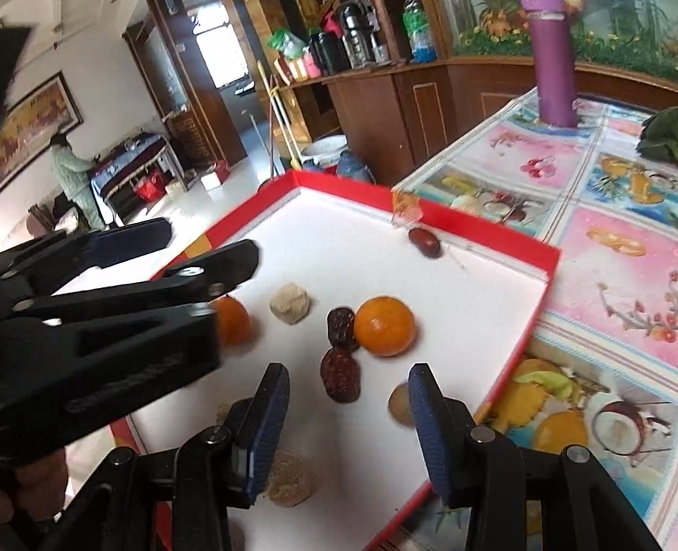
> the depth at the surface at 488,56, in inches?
39.8 in
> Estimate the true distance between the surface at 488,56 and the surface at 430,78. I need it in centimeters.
28.0 cm
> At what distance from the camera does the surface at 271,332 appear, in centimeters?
21.3 cm
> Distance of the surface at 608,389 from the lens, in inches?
4.9 in
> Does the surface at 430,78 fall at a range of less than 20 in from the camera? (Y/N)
N
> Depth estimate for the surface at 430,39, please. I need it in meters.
1.102 m
